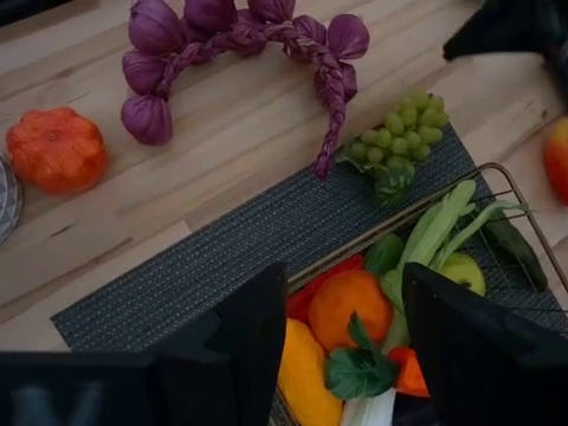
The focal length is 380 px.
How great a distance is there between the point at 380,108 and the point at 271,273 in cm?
40.6

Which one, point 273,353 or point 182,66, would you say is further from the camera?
point 182,66

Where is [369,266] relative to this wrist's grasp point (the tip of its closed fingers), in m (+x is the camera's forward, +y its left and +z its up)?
(0.279, -0.070, -0.035)

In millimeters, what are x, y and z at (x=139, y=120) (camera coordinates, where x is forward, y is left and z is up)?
(359, 131, 84)

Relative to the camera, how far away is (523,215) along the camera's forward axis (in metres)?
0.471

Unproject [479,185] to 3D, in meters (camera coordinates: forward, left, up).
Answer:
(0.466, -0.249, 0.035)

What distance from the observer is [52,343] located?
368 millimetres

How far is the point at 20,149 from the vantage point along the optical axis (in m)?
0.330

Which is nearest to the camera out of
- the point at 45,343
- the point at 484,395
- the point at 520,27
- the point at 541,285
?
the point at 484,395

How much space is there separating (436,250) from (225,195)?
22.1 centimetres

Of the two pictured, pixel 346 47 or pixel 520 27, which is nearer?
pixel 520 27

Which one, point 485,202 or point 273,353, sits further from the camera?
point 485,202

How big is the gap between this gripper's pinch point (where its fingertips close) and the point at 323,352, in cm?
24.9

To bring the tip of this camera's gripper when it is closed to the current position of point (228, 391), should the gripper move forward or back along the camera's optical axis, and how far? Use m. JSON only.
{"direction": "back", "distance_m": 0.055}

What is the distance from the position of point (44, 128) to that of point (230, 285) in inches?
8.51

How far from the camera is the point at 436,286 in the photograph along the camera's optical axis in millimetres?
85

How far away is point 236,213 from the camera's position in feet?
1.348

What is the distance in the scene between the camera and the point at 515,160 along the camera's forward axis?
0.481m

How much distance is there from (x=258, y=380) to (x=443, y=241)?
339 mm

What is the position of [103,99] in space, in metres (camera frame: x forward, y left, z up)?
(0.403, 0.182, 0.115)

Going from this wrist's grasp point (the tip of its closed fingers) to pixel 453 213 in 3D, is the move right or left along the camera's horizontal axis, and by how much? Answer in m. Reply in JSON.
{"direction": "right", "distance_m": 0.136}

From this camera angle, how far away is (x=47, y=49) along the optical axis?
40.1 cm

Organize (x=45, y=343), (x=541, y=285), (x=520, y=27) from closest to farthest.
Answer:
(x=520, y=27), (x=45, y=343), (x=541, y=285)

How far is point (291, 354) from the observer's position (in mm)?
328

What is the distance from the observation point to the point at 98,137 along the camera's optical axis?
1.163ft

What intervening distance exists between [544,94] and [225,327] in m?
0.603
